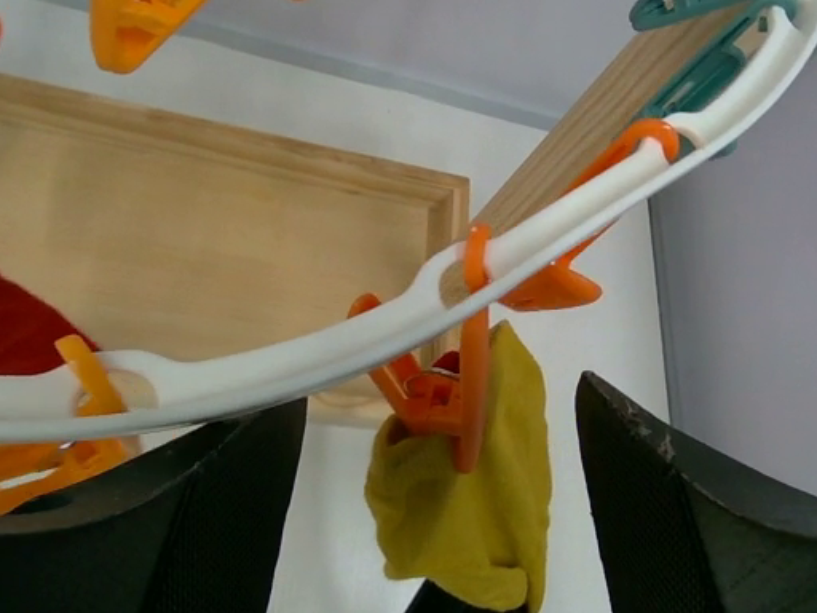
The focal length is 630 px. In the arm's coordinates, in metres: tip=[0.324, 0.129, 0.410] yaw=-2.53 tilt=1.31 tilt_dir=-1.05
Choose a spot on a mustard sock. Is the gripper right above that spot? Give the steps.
Mustard sock: at (461, 506)
Spot straight below the gripper: (274, 515)
Gap right in the image ≈ 0.026 m
Gap up in the image ≈ -0.023 m
Image right, in the arm's axes = (cos(yaw), sin(yaw)) = (cos(-2.53), sin(-2.53)) = (-0.819, -0.574)
Image up, in the arm's axes = (-sin(yaw), cos(yaw)) = (0.574, -0.819)
Move = gap right × image right + gap up × image up = 0.026 × (-0.819, -0.574) + (-0.023) × (0.574, -0.819) = (-0.034, 0.004) m
New position = tip + move = (0.324, 0.129) + (-0.034, 0.004) = (0.290, 0.133) m
Length of the move = √((-0.034)² + 0.004²) = 0.034 m
Lined up (within 0.02 m)? 0.034 ≥ 0.02, so no
